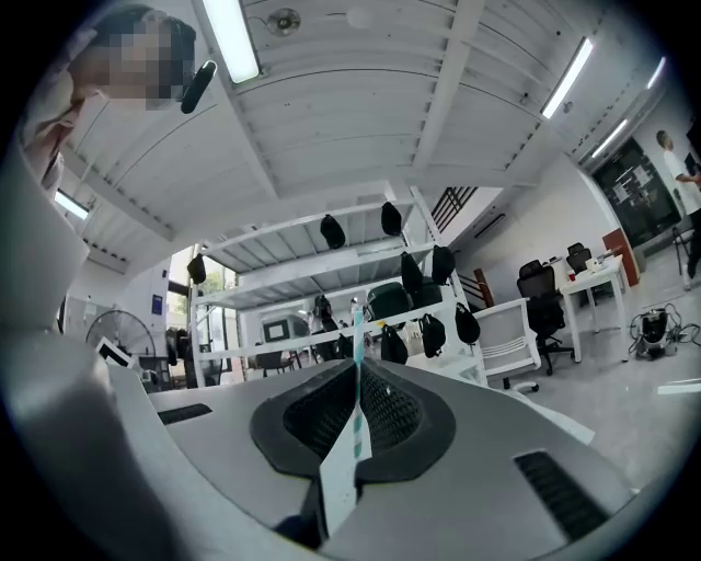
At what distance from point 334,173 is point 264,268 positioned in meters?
1.502

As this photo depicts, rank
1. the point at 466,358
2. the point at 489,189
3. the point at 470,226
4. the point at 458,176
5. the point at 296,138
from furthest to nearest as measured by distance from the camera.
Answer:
the point at 470,226 → the point at 489,189 → the point at 458,176 → the point at 296,138 → the point at 466,358

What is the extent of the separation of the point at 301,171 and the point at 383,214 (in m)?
1.400

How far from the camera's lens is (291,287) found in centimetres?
130.4

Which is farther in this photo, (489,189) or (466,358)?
(489,189)

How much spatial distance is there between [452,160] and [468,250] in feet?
12.345

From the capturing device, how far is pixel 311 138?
1.422 meters

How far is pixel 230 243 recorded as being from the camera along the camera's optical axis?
1139 mm

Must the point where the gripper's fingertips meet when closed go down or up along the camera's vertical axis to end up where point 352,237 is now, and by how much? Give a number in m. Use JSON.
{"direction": "up", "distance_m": 0.475}

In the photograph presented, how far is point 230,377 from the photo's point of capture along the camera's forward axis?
4069 mm

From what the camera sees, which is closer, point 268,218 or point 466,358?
point 466,358

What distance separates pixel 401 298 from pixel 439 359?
1.933ft

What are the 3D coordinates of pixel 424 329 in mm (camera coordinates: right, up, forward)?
(398, -290, 900)

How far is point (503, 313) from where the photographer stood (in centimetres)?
89.1

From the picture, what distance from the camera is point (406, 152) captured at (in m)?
1.835

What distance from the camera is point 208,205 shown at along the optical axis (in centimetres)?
171.3

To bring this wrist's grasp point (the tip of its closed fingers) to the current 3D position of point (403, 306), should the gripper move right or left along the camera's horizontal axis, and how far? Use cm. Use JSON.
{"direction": "right", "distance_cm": 34.7}

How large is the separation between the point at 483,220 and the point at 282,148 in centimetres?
481.6

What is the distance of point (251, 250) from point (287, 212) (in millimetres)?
789

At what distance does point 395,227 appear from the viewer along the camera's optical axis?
3.682 feet

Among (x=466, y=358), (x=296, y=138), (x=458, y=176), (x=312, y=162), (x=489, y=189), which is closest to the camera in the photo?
(x=466, y=358)

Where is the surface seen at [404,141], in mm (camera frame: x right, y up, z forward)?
(609, 1722, 1669)

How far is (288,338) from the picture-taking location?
1117 millimetres

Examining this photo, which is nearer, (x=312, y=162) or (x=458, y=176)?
(x=312, y=162)

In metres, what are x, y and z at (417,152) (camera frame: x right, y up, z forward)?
(0.821, 1.683, 1.802)

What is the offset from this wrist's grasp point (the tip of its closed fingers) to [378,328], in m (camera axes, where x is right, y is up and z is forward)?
(0.140, -0.234, 0.841)

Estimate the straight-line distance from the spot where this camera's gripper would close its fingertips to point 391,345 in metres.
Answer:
0.851
